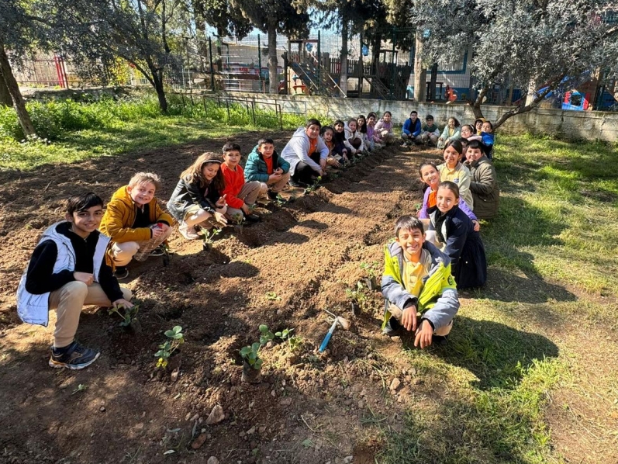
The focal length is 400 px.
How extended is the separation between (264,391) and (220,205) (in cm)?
269

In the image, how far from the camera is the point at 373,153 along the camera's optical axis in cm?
900

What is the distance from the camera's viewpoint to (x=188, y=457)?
217 centimetres

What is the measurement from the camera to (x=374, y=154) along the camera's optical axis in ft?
29.4

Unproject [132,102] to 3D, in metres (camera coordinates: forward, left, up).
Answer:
(16.14, 6.65, 4.94)

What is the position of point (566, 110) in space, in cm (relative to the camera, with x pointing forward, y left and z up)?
(1029, -703, 332)

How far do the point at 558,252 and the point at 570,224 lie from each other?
3.38 feet

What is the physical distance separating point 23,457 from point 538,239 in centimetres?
500

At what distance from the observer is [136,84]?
1805cm

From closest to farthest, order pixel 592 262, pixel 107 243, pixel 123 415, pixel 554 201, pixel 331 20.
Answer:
pixel 123 415 → pixel 107 243 → pixel 592 262 → pixel 554 201 → pixel 331 20

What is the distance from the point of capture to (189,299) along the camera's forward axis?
348 centimetres

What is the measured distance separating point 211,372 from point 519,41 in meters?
7.44

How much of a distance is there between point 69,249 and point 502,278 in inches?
143

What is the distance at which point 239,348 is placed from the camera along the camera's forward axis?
2917 mm

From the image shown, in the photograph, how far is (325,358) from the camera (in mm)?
2782

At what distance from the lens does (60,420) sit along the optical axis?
94.7 inches

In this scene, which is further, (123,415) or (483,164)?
(483,164)

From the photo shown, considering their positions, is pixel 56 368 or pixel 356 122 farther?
pixel 356 122

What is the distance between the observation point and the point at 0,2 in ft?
23.9

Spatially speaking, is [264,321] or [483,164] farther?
[483,164]

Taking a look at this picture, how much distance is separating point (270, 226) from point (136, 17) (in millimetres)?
8244

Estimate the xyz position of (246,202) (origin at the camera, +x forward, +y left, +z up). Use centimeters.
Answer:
(551, 82, 40)

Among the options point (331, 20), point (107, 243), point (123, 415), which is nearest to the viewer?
point (123, 415)
